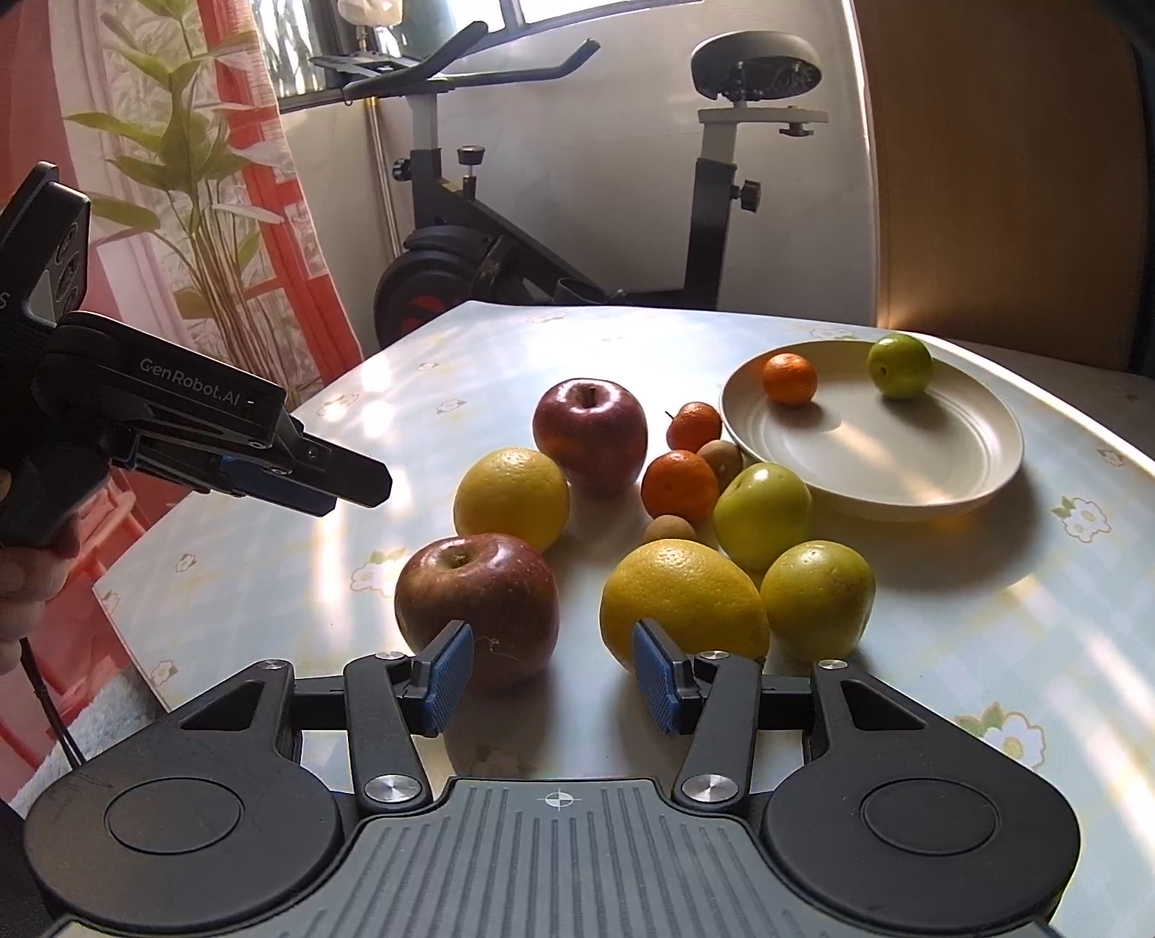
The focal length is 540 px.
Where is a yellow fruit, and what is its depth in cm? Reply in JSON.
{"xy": [515, 490], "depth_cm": 24.8}
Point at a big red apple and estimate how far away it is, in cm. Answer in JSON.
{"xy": [491, 581], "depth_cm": 18.9}
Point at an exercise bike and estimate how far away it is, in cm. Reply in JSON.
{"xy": [463, 252], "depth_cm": 99.1}
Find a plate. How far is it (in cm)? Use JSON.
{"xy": [936, 454], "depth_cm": 26.3}
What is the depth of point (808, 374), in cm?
31.3
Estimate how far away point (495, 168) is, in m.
1.141
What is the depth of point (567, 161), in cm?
105.6
